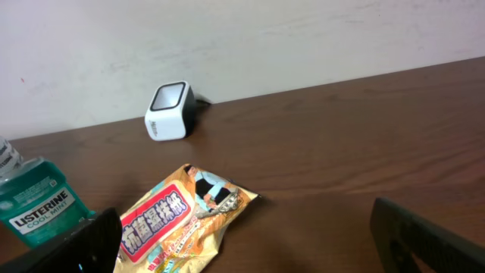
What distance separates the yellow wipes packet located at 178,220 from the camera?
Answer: 10.4 in
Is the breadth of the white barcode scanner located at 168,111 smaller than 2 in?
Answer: no
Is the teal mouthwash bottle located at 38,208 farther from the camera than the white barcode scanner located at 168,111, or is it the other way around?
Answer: the white barcode scanner
